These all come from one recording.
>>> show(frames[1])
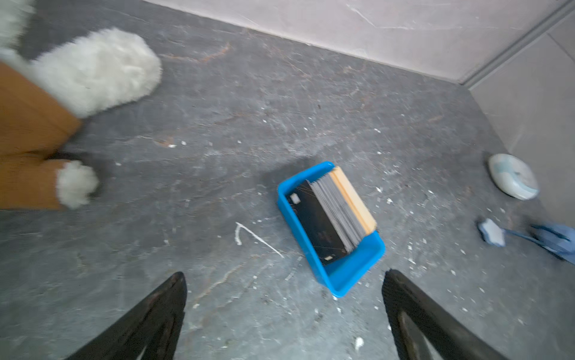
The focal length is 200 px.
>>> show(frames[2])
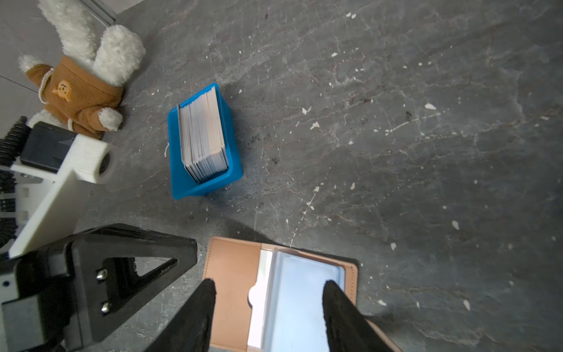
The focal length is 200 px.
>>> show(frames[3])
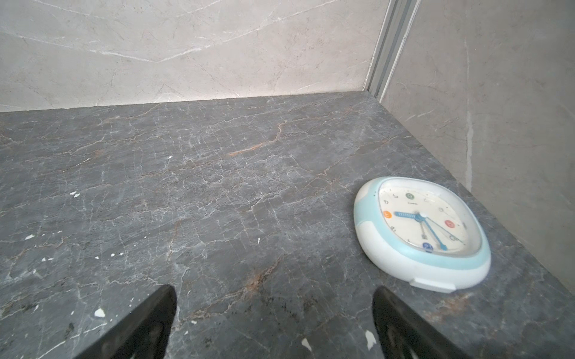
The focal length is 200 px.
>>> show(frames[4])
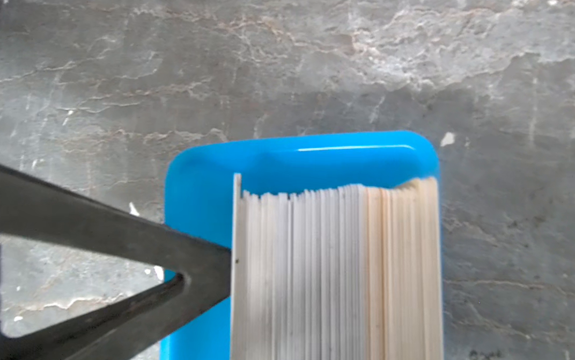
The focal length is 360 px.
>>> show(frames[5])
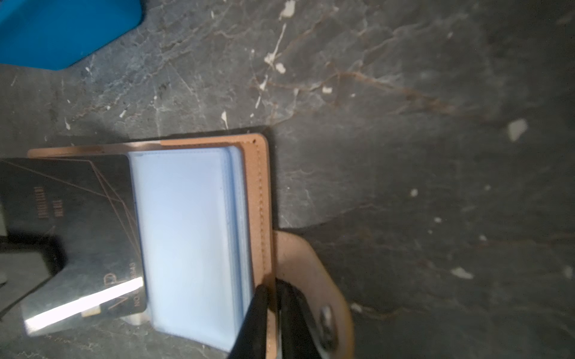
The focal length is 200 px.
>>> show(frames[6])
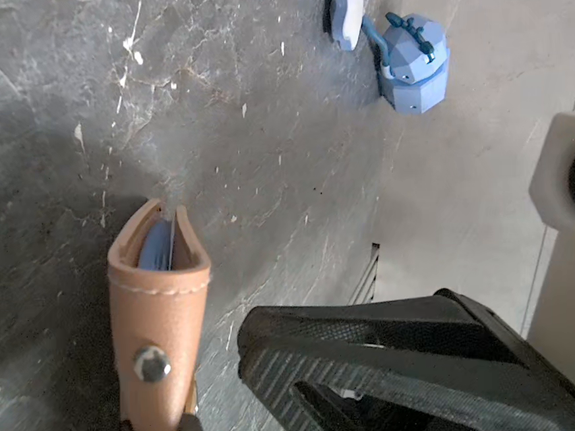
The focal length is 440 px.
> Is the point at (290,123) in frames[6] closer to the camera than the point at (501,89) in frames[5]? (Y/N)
N
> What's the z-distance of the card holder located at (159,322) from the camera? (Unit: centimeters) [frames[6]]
Approx. 7.8 centimeters
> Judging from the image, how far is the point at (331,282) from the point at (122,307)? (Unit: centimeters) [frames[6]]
Approx. 37.2 centimeters
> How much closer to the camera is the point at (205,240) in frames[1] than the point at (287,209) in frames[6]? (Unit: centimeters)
5.6 centimeters
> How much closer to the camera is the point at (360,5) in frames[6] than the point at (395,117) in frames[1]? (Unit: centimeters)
14.1 centimeters
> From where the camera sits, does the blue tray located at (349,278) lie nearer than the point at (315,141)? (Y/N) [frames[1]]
Y
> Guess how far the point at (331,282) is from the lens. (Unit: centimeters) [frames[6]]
Approx. 44.1 centimeters
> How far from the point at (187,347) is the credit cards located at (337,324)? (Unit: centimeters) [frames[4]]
Approx. 5.8 centimeters
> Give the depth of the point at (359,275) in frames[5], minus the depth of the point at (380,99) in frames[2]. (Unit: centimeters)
-12.9 centimeters
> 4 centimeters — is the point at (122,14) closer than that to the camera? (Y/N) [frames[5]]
N
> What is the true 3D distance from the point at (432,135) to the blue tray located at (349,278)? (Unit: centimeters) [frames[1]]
Approx. 40.9 centimeters
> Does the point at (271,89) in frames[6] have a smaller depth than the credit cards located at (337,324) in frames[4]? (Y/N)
N
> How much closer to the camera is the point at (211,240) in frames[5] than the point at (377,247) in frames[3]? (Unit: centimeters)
7.5 centimeters
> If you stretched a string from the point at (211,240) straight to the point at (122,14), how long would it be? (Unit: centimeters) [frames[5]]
Approx. 10.7 centimeters
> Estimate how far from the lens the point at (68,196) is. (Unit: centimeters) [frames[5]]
Approx. 10.4 centimeters
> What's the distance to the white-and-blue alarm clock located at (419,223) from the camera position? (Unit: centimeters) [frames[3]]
Approx. 17.5 centimeters
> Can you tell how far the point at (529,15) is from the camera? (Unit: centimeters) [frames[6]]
Approx. 57.9 centimeters
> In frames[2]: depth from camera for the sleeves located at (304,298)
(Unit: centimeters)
Approx. 19.6 centimeters
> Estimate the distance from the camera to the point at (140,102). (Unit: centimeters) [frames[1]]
Approx. 27.3 centimeters
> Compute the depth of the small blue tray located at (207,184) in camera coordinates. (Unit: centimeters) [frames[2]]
Approx. 23.5 centimeters
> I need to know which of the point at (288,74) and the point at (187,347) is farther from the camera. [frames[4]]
The point at (288,74)
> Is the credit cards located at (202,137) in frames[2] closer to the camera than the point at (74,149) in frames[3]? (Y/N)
Y
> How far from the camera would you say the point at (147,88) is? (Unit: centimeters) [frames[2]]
Approx. 41.0 centimeters
